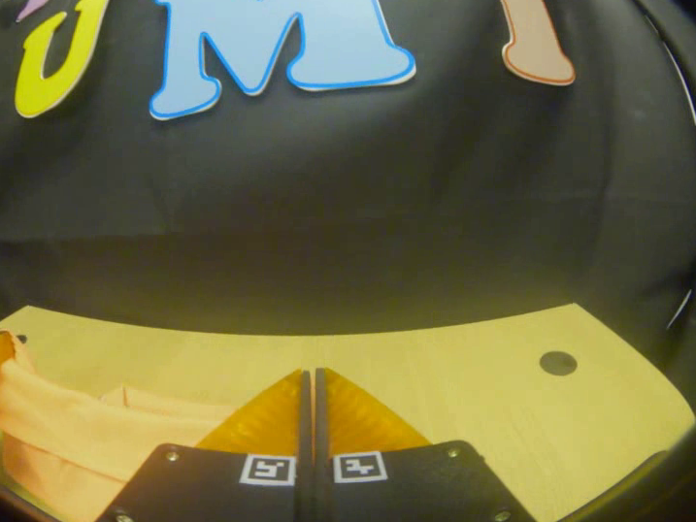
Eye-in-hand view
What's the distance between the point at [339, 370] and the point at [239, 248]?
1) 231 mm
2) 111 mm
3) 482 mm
1)
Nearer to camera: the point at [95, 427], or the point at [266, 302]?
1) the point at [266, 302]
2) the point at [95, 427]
2)
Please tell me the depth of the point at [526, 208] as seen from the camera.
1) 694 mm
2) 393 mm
2)
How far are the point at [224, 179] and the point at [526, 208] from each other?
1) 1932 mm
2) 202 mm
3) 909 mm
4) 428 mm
4)
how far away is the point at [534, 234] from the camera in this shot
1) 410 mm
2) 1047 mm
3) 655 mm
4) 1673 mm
1)
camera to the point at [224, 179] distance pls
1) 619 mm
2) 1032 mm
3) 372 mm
3)
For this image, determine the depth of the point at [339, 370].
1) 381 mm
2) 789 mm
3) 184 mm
1)
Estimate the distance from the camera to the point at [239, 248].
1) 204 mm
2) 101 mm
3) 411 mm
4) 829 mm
3)
